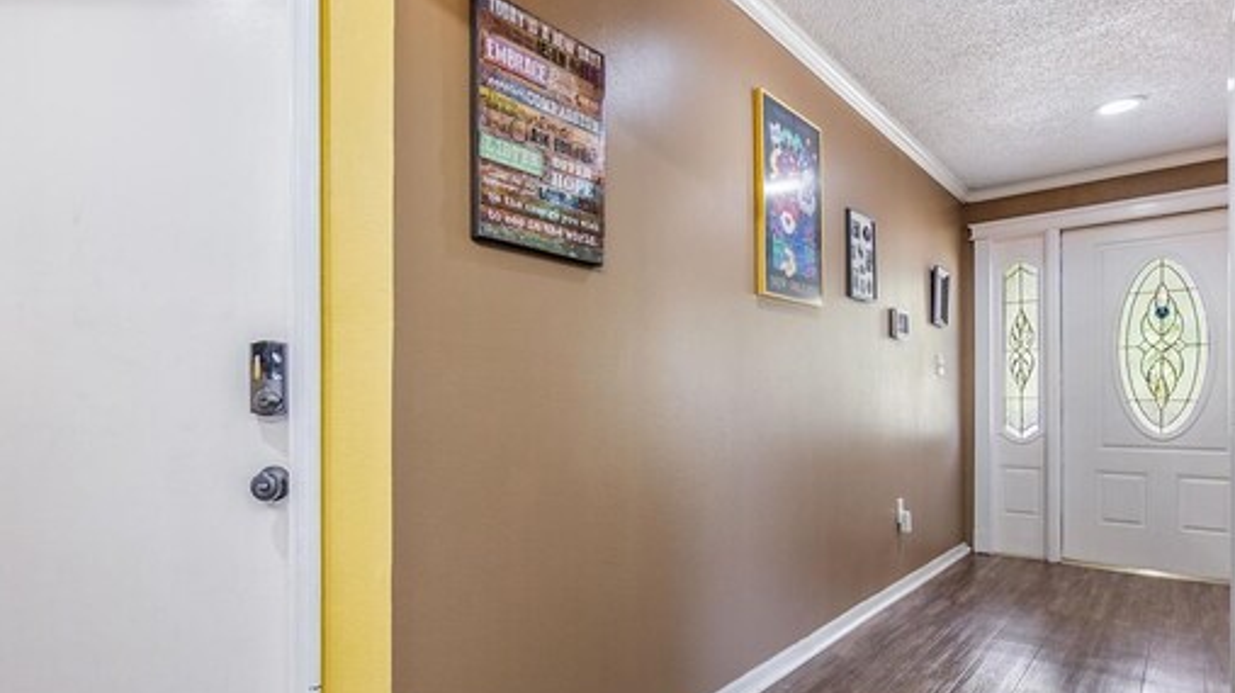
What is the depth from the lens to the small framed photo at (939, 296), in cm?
389.6
